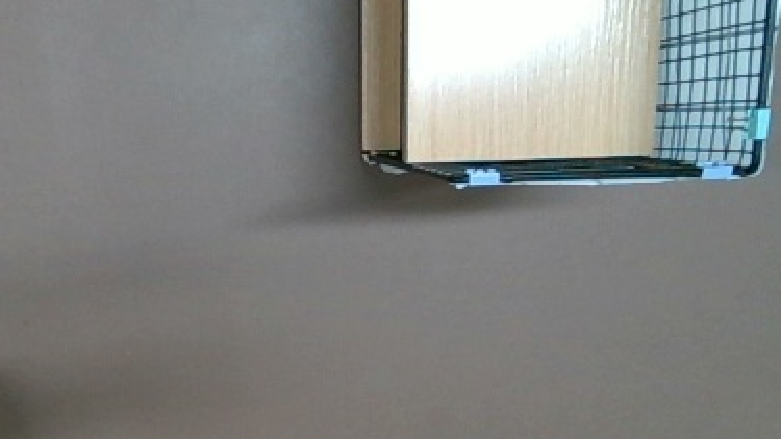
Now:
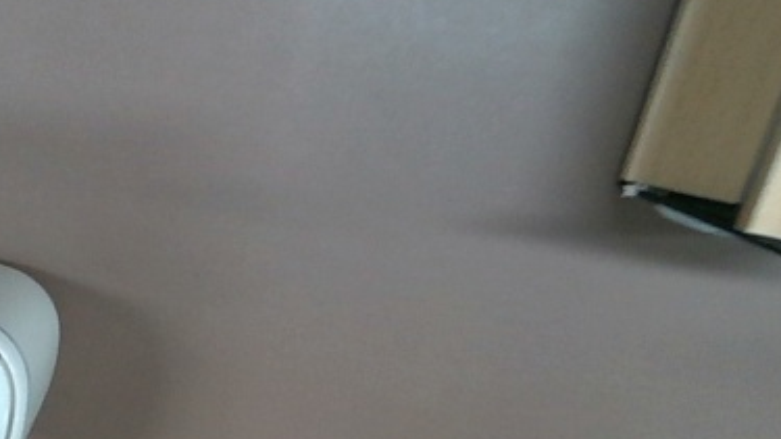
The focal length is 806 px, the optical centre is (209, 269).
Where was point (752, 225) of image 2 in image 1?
[409, 156]
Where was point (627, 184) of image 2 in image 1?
[364, 152]
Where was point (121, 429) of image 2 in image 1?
out of view
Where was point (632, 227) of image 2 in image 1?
[389, 191]
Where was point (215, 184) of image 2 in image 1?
[19, 240]
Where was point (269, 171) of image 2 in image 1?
[61, 218]
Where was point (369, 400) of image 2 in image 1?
[209, 401]
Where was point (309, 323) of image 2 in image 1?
[135, 343]
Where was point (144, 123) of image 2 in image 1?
out of view
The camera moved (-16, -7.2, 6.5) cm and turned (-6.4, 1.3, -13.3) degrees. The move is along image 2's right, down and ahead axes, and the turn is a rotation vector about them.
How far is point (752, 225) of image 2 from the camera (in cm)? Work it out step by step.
In image 1: (409, 156)
Lens distortion: small
Corrected for the turn = (409, 156) rotated by (6.4, -1.3, 13.3) degrees = (425, 112)
Disparity in x = 425 - 752 = -327 px
Pixels from centre = 425 - 209 = 216 px
Depth = (focal length × move right - pixels from centre × move ahead) / disparity = (806 × (-16) - 216 × 6.5) / (-327) = (-12896 - 1404) / (-327) = -14300 / (-327) = 43.7 cm
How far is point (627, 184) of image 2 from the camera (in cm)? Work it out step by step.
In image 1: (364, 152)
Lens distortion: small
Corrected for the turn = (364, 152) rotated by (6.4, -1.3, 13.3) degrees = (382, 97)
Disparity in x = 382 - 627 = -245 px
Pixels from centre = 382 - 209 = 173 px
Depth = (focal length × move right - pixels from centre × move ahead) / disparity = (806 × (-16) - 173 × 6.5) / (-245) = (-12896 - 1124.5) / (-245) = -14020.5 / (-245) = 57.2 cm
